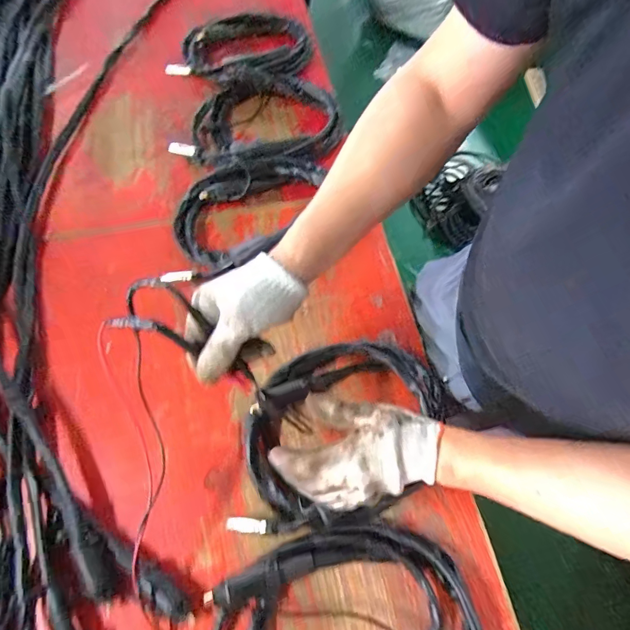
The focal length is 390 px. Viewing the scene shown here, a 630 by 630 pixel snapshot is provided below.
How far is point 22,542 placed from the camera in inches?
19.73

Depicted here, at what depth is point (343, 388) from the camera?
2.015ft

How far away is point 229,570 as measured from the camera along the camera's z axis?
503 mm

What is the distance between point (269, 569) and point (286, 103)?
0.868 m

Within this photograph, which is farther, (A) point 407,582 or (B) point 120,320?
(A) point 407,582

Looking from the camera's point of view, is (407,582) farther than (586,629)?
No

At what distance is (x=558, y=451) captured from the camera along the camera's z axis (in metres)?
0.359

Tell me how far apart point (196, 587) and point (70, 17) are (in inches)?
58.59

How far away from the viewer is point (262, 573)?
477mm

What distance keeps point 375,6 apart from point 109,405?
2.245 m

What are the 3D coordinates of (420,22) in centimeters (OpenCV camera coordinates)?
(56.2, -156.0, 210.9)

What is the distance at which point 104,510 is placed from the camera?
53.8 centimetres

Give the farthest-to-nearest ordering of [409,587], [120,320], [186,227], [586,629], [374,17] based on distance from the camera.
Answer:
[374,17] → [586,629] → [186,227] → [409,587] → [120,320]

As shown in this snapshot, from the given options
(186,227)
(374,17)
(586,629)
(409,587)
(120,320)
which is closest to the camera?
(120,320)

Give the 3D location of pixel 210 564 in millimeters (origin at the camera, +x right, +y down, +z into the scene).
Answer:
(-135, 322, 508)

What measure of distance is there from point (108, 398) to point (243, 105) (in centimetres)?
63.9

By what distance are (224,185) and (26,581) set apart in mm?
649

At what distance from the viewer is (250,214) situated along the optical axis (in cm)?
74.7

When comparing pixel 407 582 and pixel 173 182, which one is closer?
pixel 407 582

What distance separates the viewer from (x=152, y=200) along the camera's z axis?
2.519 ft

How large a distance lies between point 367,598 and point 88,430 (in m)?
0.452

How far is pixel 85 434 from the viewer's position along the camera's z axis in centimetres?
58.3

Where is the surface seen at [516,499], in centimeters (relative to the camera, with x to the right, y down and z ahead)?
(18.3, 16.7, 35.8)
